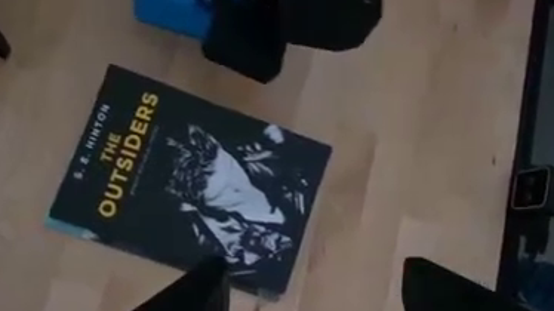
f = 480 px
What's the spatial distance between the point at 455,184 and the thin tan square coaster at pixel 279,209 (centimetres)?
Can't see any thin tan square coaster.
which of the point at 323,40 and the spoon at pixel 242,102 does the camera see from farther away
Can't see any spoon.
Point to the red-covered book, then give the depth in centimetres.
No red-covered book visible.
What's the camera's distance to the point at 42,25 (centimetres)?
About 44.4 centimetres.
What's the depth of the point at 283,150 in this frame (centimetres)?
About 43.6 centimetres.
Locate a book and estimate the distance from the camera (centimetres).
188,176, 41.8 centimetres
